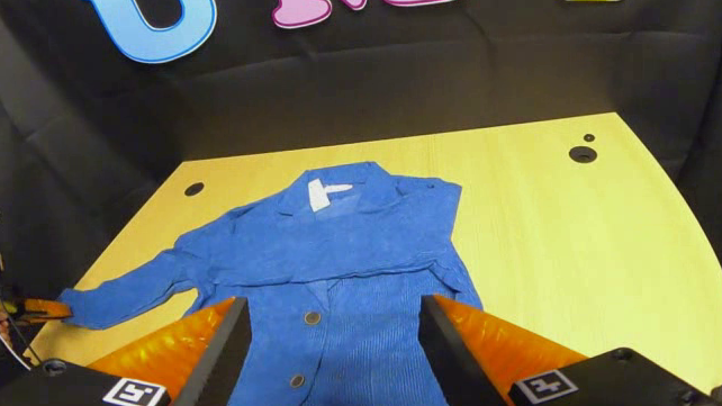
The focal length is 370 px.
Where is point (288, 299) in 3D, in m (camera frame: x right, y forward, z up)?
(-0.096, 0.477, -0.154)

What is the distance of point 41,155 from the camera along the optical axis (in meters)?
0.686

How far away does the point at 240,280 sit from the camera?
52.2 cm

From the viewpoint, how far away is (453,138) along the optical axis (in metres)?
0.737

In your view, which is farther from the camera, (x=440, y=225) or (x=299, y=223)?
(x=299, y=223)

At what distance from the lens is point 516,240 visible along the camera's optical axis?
0.484 m

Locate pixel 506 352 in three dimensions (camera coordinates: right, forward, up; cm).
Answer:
(5.0, 10.7, -5.9)

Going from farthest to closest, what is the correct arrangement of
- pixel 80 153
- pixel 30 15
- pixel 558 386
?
1. pixel 80 153
2. pixel 30 15
3. pixel 558 386

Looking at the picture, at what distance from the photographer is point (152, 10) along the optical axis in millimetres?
537

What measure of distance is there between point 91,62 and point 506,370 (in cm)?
99.2

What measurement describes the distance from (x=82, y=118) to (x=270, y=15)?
65.6 centimetres

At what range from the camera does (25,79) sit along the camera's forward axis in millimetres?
583

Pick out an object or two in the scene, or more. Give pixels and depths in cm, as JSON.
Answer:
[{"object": "wooden table", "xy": [588, 267], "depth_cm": 40.3}]

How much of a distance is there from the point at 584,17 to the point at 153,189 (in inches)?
48.48

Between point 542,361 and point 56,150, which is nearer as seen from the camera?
point 542,361

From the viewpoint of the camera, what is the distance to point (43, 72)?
616 millimetres

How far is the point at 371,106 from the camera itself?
2.361ft

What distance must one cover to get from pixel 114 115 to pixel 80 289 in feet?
1.784
